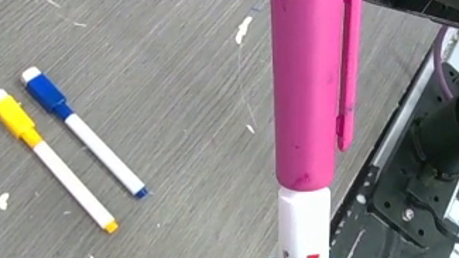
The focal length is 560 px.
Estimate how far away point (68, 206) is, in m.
0.36
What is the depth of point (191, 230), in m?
0.39
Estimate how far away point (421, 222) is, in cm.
48.8
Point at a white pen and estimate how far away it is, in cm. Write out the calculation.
Location: (38, 85)
Endpoints: (24, 71), (147, 194)
Apparent size = sqrt((147 - 24)^2 + (194 - 71)^2) = 174 px
Physical size ≈ 11.1 cm
Depth = focal length * physical size / apparent size = 560 * 11.1 / 174 = 35.7 cm
